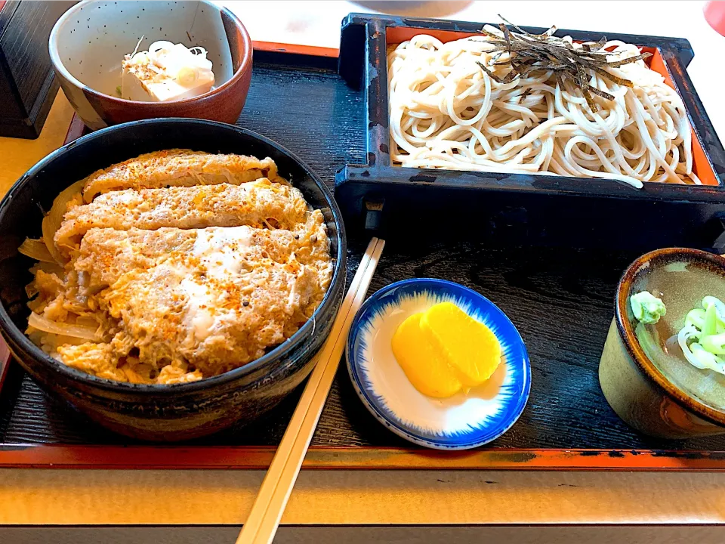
I need the width of the small white ceramic bowl at (411, 403).
8.1 centimeters
What is the maximum extent of the chilled tofu block?
4.3 centimeters
depth from camera for the chilled tofu block
36.5 centimeters
What is the distance between the camera and the small white ceramic bowl at (411, 403)?
32.4 centimeters
